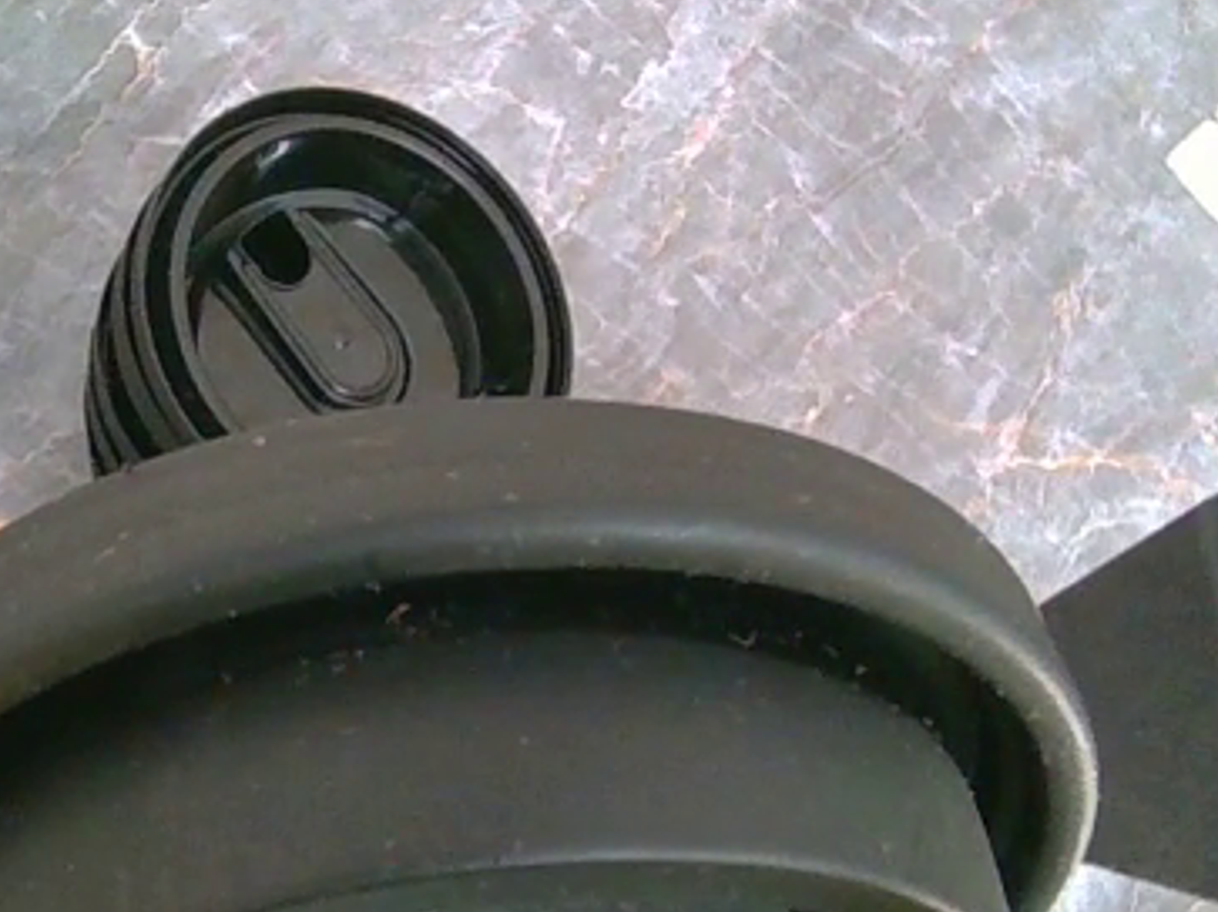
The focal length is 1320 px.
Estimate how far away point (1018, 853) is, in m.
0.090
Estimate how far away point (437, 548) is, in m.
0.061
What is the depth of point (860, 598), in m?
0.070
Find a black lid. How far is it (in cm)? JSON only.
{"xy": [327, 259], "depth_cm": 26.7}
